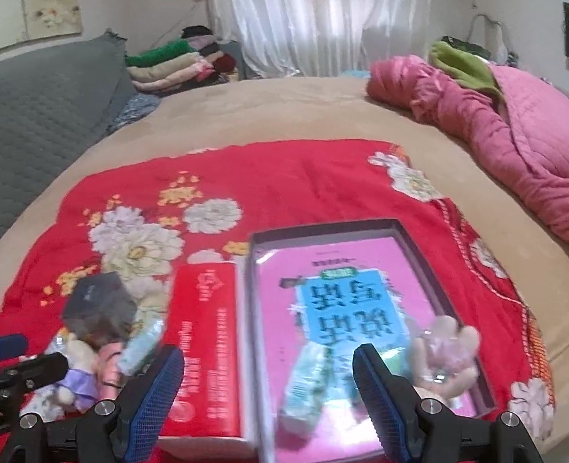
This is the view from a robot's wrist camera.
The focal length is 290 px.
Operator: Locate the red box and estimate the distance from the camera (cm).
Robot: (206, 350), 20.9 cm
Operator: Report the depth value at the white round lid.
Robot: I can't see the white round lid here.
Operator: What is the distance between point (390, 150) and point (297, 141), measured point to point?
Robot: Estimated: 23.2 cm.
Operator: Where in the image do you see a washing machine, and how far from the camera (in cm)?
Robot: I can't find the washing machine in this picture.
